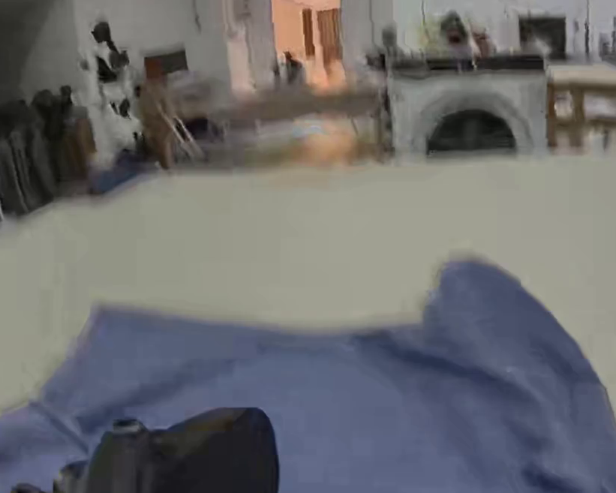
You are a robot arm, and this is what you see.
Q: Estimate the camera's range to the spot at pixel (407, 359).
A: Around 41.5 cm.
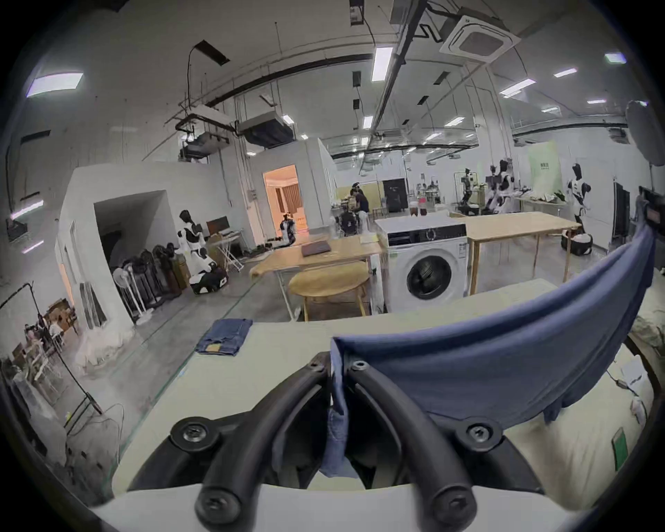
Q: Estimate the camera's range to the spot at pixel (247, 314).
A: Around 228.1 cm.
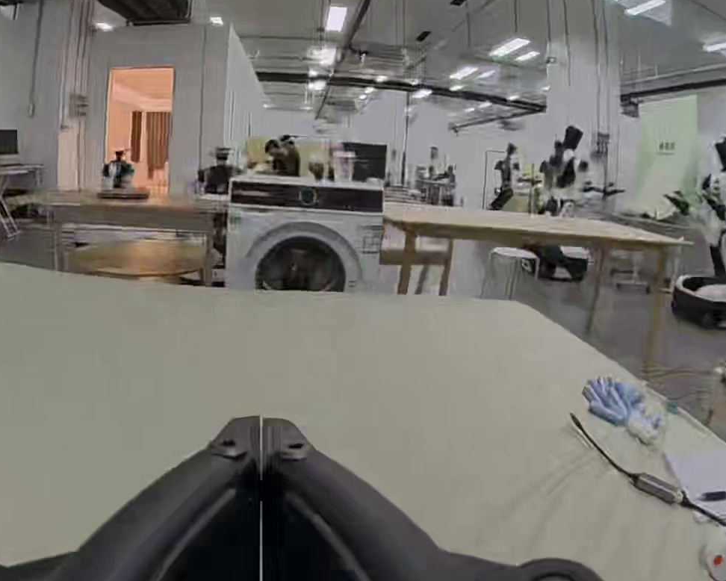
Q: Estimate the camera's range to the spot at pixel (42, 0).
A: Around 384.8 cm.
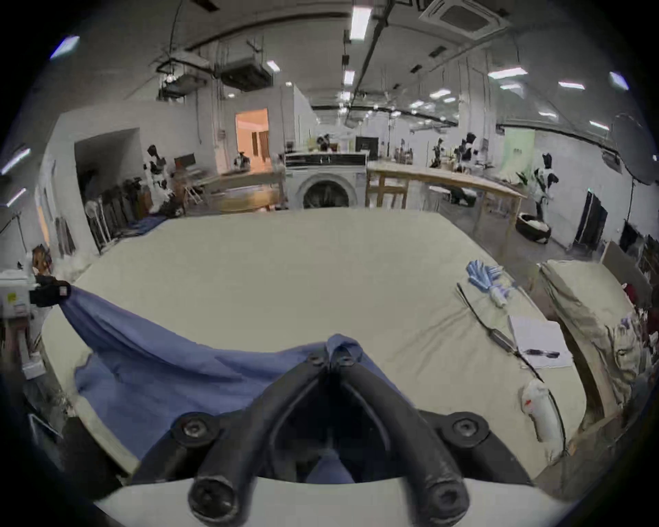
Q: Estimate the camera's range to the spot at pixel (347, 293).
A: Around 44.4 cm.
